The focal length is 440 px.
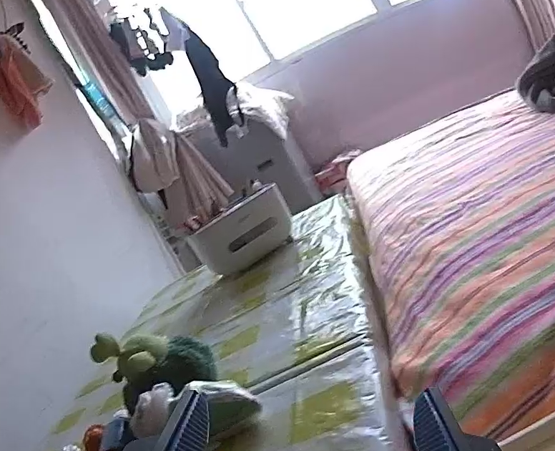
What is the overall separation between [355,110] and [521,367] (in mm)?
2551

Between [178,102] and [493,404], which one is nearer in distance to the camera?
[493,404]

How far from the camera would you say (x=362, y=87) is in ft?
8.54

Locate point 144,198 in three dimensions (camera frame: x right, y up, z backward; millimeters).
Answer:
(-556, 122, -1787)

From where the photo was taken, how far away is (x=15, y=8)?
4.588 ft

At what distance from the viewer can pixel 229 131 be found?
2.06 m

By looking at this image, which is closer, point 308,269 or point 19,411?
point 308,269

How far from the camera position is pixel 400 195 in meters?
0.79

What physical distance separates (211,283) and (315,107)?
196.6cm

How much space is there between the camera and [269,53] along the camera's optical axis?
2.61 metres

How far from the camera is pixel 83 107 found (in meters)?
1.66

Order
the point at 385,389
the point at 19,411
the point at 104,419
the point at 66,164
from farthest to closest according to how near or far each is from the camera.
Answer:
1. the point at 66,164
2. the point at 19,411
3. the point at 104,419
4. the point at 385,389

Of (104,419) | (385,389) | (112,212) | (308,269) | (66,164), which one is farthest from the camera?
(112,212)

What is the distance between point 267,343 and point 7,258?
816 mm

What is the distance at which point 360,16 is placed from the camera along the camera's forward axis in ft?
8.31

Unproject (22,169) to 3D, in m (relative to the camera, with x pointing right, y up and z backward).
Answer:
(-0.760, 0.193, -1.153)

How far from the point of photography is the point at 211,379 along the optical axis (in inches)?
16.69

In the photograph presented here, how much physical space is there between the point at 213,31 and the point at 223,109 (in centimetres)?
96.9

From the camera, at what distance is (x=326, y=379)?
358 mm

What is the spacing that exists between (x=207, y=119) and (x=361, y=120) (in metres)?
1.00

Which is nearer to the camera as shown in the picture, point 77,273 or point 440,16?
point 77,273

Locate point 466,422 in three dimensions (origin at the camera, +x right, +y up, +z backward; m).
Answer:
(0.122, -0.125, -0.244)

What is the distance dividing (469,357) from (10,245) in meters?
1.08
